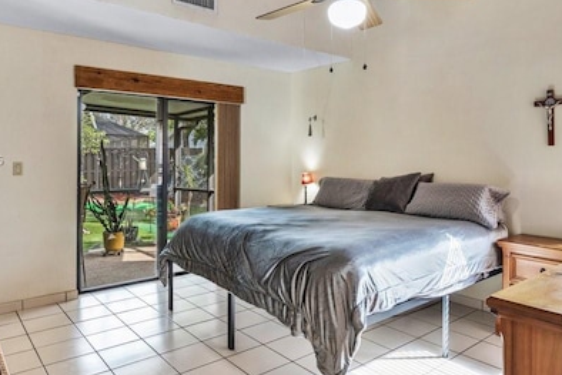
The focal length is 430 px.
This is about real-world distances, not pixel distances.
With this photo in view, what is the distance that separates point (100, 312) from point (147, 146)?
5.67 feet

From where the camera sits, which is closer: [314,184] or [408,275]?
[408,275]

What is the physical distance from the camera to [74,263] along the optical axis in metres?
3.98

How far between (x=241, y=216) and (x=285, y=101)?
2.45 meters

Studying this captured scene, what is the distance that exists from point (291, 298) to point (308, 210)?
1.79 meters

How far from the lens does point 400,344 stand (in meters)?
3.07

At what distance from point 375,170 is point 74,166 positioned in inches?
116

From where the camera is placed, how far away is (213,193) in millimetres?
4929

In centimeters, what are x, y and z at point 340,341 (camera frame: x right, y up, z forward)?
(28, -73, 210)

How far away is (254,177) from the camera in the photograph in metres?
5.21

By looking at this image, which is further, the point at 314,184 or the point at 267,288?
the point at 314,184

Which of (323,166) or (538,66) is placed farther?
(323,166)

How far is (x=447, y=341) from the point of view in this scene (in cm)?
285

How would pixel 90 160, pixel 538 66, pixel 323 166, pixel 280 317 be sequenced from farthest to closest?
pixel 323 166
pixel 90 160
pixel 538 66
pixel 280 317

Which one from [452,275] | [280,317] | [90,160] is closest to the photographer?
[280,317]

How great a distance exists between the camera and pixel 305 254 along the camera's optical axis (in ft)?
7.76

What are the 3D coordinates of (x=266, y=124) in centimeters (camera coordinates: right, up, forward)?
(-18, 78, 527)

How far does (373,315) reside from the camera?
227cm

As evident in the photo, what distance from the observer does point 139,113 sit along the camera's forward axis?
14.5 feet

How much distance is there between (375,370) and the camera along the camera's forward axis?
272 centimetres

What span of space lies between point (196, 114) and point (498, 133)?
306cm

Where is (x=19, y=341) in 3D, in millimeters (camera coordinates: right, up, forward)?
(-1833, -1071, 3104)

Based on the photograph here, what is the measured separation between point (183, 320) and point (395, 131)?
267cm
